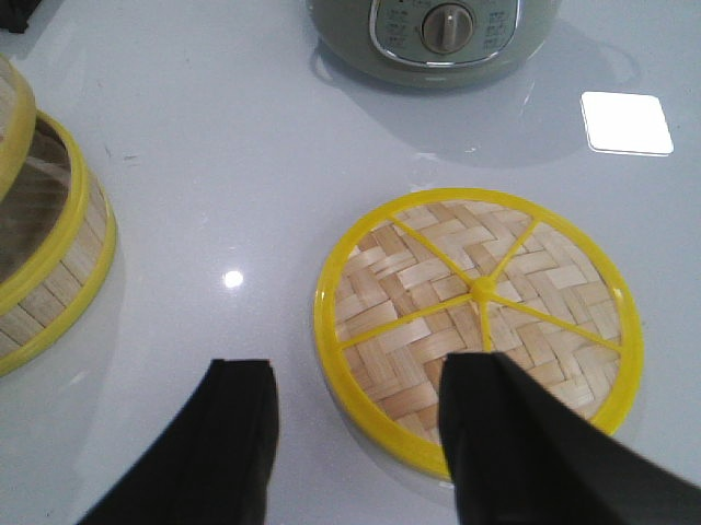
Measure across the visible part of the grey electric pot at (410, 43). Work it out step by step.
Real size ≈ 19.6 cm
Opposite edges: (326, 43), (541, 43)
Apparent size = 541 - 326 = 215 px
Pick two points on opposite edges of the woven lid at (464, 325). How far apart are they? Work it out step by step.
Real size ≈ 22.0 cm
Opposite edges: (321, 364), (624, 283)
Apparent size = √((624 - 321)² + (364 - 283)²) = 314 px
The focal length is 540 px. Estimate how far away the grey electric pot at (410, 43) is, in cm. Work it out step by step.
Depth = focal length × real size / apparent size = 540 × 19.6 / 215 = 49.2 cm
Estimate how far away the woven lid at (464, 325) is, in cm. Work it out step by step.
Depth = focal length × real size / apparent size = 540 × 22.0 / 314 = 37.8 cm
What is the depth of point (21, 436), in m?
0.340
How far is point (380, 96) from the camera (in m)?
0.516
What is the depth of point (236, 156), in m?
0.472
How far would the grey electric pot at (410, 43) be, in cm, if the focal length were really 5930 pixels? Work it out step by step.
Depth = focal length × real size / apparent size = 5930 × 19.6 / 215 = 540.6 cm
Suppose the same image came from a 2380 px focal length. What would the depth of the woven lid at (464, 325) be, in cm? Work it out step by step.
Depth = focal length × real size / apparent size = 2380 × 22.0 / 314 = 166.8 cm
